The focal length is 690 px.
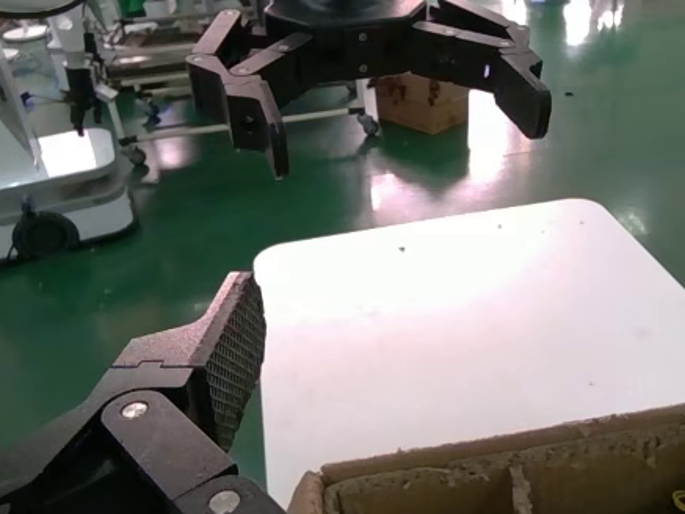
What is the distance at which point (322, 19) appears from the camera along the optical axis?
337 mm

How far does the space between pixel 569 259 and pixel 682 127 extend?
250.0 cm

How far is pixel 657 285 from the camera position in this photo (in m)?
0.86

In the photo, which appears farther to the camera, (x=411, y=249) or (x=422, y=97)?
(x=422, y=97)

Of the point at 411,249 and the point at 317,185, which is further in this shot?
the point at 317,185

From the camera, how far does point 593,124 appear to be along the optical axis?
10.229 feet

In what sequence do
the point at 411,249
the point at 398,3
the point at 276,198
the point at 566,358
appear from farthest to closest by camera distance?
the point at 276,198 > the point at 411,249 > the point at 566,358 > the point at 398,3

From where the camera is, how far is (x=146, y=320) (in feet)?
7.23

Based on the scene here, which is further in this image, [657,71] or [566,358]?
[657,71]

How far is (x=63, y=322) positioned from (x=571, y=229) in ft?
5.69

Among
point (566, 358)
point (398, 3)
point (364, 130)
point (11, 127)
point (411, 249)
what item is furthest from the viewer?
point (364, 130)

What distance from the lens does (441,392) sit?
0.75 metres

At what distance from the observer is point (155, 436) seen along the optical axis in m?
0.10

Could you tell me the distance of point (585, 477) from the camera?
1.253 ft

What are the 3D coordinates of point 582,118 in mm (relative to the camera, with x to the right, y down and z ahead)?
(1156, -669, 3169)

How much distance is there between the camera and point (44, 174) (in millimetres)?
2402

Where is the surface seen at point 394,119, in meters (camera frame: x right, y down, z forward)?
(0.273, -0.699, 3.479)

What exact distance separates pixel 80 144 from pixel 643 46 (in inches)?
124.17

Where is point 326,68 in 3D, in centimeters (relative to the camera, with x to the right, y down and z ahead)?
(-0.7, -9.6, 34.9)

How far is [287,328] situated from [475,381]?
0.25m

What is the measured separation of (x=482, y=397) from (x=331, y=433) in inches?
6.59

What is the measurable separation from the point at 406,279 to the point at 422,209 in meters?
1.76

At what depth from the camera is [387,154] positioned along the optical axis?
3.07 m
